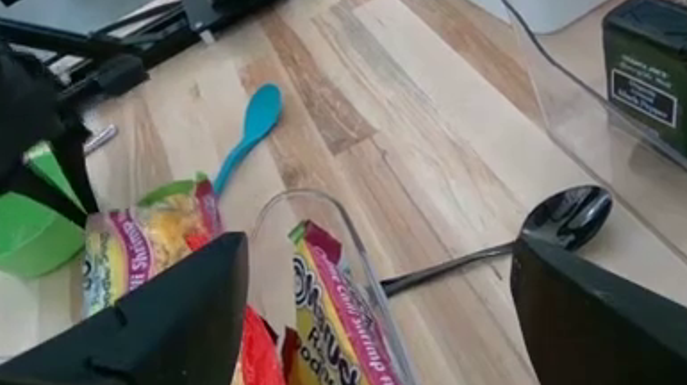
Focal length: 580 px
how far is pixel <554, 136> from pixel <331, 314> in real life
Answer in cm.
Approx. 22.8 cm
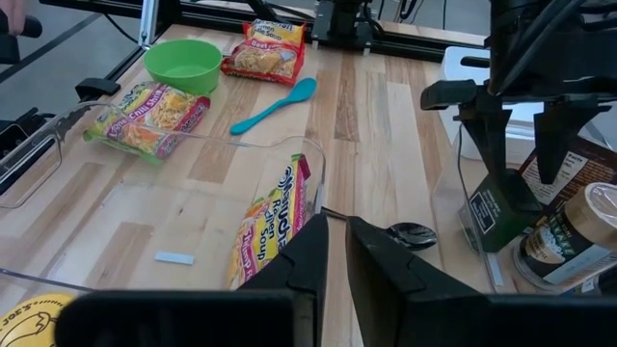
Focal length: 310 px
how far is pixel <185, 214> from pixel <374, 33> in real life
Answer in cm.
Approx. 54.3 cm
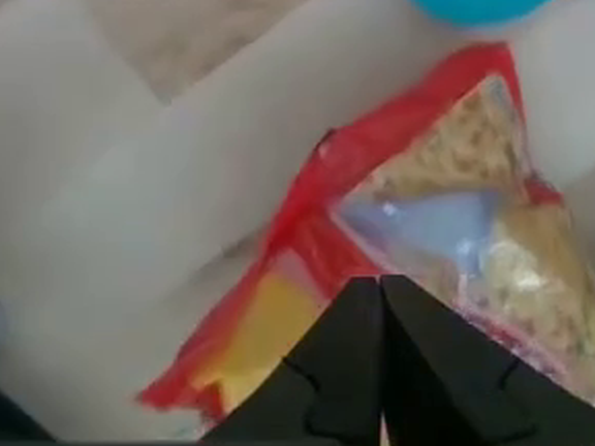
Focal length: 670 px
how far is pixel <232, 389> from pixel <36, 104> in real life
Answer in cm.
Approx. 9.3 cm
